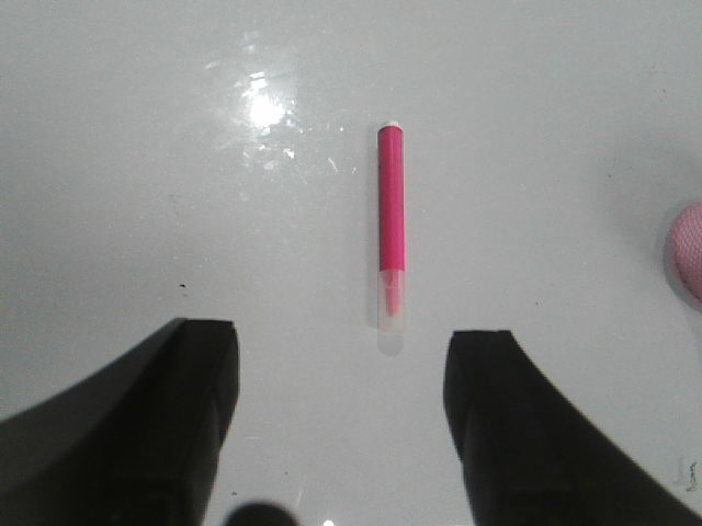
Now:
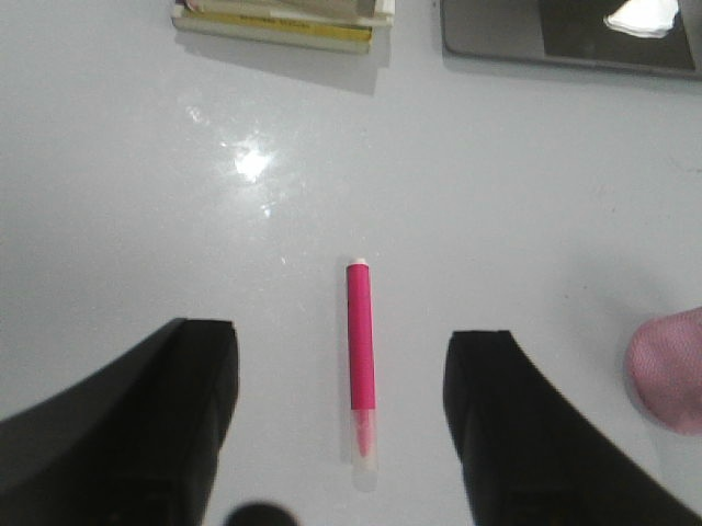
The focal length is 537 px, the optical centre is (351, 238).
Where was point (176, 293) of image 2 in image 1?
[200, 148]
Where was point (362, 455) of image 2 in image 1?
[389, 314]
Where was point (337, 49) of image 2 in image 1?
out of view
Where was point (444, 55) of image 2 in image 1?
out of view
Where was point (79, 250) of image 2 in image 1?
[101, 100]
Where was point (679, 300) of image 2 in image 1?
out of view
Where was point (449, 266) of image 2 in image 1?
[485, 139]
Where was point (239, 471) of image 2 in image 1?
[264, 324]
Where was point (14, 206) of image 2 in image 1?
[35, 53]
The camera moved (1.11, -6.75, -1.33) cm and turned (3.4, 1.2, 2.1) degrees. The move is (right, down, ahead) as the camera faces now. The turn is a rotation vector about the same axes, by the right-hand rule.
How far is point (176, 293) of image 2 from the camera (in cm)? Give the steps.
In image 1: (200, 148)
Lens distortion: small
Without the rotation = (200, 148) rotated by (-3.4, -1.2, -2.1) degrees = (186, 186)
Shift in y = 186 - 293 = -107 px
Pixels from centre = 186 - 238 = -52 px
Depth = (focal length * move down - pixels from centre * move ahead) / shift = (537 * (-6.75) - (-52) * (-1.33)) / (-107) = (-3624.75 - 69.16) / (-107) = -3693.91 / (-107) = 34.5 cm
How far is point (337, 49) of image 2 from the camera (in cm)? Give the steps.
In image 1: out of view, so can't triangulate
Depth ~ 42.7 cm
